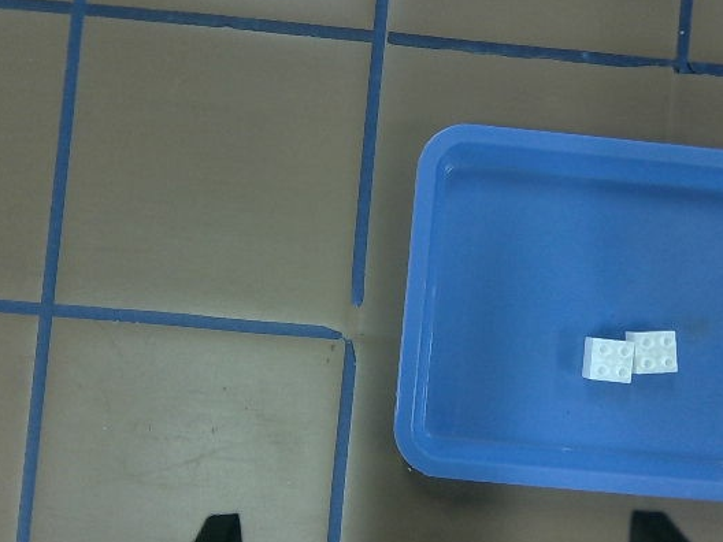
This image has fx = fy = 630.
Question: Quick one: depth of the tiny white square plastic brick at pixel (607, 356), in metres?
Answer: Approximately 0.488 m

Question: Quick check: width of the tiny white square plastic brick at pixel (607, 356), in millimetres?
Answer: Approximately 36 mm

